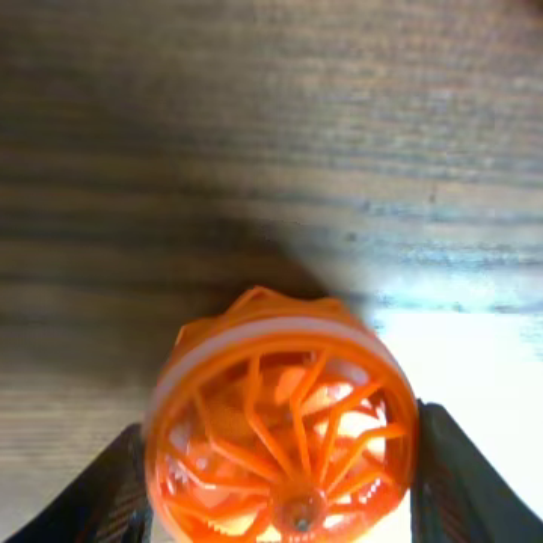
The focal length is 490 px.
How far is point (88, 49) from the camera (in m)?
0.092
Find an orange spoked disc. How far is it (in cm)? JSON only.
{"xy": [281, 424], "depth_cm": 8.5}
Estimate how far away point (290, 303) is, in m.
0.097
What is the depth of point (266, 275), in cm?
10.7
